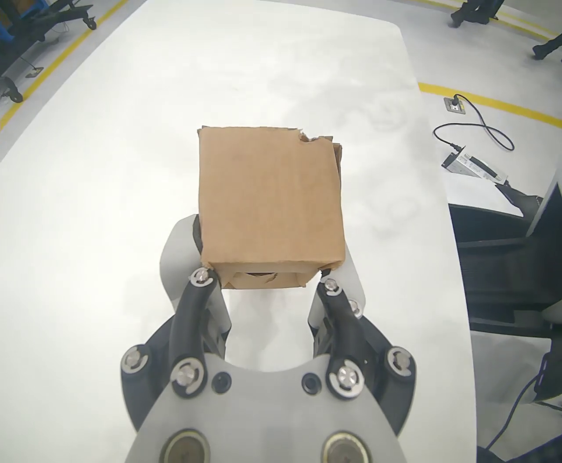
| viewer distance to the spot at pixel <88, 119> (millimeters) | 285 |
| camera-to-spot at pixel <383, 139> distance (millimeters) | 288 |
| the spot at pixel <244, 27> camera range (millimeters) | 390 |
| the spot at pixel <101, 446> camera range (millimeters) | 149 |
| the spot at pixel <334, 408> distance from viewpoint (millimeters) | 55 |
| measured depth of the spot at pixel <374, 200> (millimeters) | 249 |
| estimated depth of the spot at pixel <175, 76> (millimeters) | 327 |
